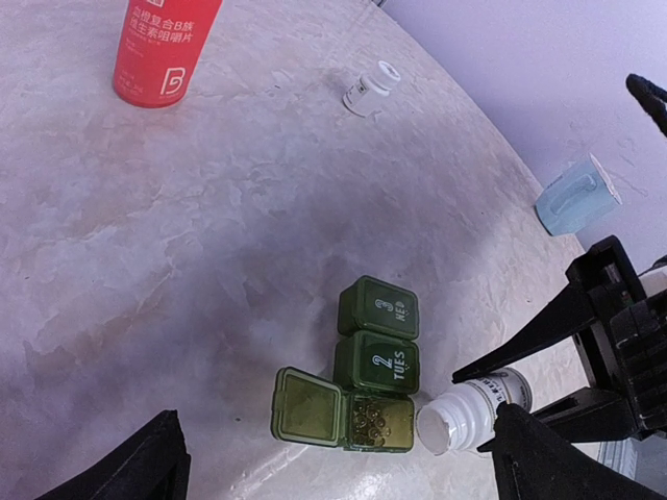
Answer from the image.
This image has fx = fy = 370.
Which side of the photo, bottom or top, should a crop start from so that the white bottle seen at (456, 421) disappears before the white cap seen at (386, 75)?
A. top
B. bottom
B. bottom
If you pull the white bottle seen at (456, 421) toward the centre of the photo, on which side of it are you, left or right?
A. right
B. left
B. left
Would the white bottle seen at (456, 421) take up more of the picture if it were relocated to the white cap seen at (386, 75)'s position?
A. yes
B. no
B. no
If this image were projected onto a see-through screen, is the white bottle seen at (456, 421) on the left or right for viewers behind the screen?
A. left
B. right
A. left
If the two were slid sideways, each keeping its distance from the camera, until they overlapped in the picture, which of the white cap seen at (386, 75) or the white bottle seen at (456, 421) would be partly hidden?
A. the white cap
B. the white bottle
A. the white cap
